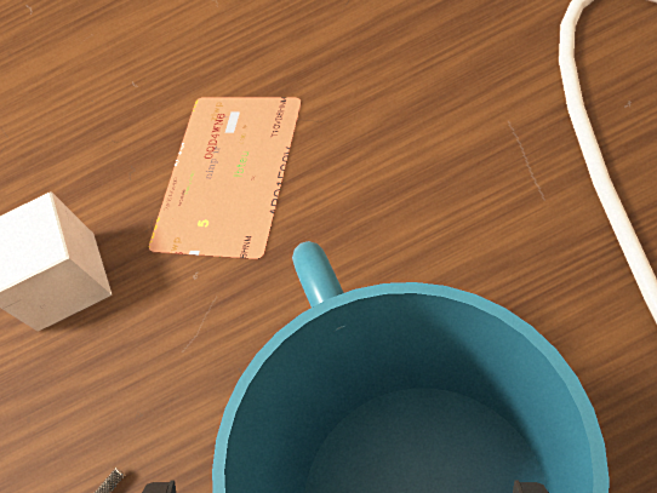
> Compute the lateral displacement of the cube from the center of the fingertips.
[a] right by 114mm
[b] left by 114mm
[b]
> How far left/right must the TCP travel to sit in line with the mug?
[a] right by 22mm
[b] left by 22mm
[a]
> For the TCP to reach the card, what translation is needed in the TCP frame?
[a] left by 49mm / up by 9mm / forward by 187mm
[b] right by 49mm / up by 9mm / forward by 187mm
[a]
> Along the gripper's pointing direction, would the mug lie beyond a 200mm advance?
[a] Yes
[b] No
[b]
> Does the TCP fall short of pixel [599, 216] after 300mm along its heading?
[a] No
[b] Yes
[a]
